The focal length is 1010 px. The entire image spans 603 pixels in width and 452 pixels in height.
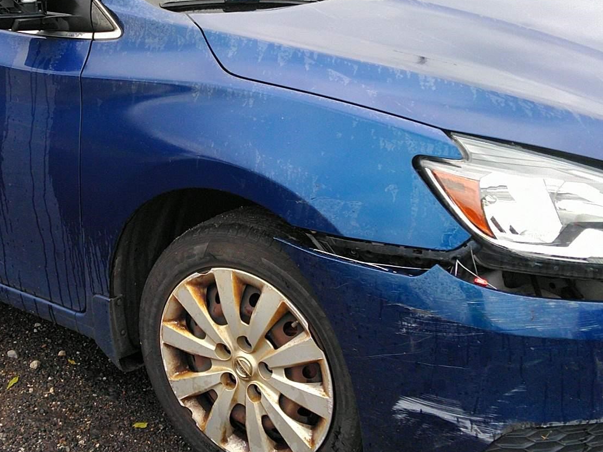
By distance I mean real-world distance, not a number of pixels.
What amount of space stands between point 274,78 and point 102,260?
0.74 m

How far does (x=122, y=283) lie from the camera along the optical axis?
275cm

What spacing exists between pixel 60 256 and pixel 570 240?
139cm

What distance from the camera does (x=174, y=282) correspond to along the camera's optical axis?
2.58 meters

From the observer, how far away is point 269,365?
2492mm

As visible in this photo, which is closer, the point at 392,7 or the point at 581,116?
the point at 581,116

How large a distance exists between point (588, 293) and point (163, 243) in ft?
3.66

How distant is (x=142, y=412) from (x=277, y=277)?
89 cm

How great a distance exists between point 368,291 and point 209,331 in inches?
20.2

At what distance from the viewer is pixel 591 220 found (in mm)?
2157

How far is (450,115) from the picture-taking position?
2241 mm

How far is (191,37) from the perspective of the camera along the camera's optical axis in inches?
98.7

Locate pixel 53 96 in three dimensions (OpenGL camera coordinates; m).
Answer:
(-0.67, 0.35, -2.65)

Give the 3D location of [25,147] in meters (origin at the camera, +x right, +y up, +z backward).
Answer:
(-0.76, 0.21, -2.73)

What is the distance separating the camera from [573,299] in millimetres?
2157

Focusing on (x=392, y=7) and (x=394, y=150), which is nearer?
(x=394, y=150)

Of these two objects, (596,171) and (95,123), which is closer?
(596,171)

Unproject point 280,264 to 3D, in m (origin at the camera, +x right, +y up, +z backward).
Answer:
(-0.05, -0.09, -2.37)

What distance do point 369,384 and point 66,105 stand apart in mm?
1067

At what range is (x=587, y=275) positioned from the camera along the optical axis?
7.03ft

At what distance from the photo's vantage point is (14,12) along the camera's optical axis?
8.44 ft
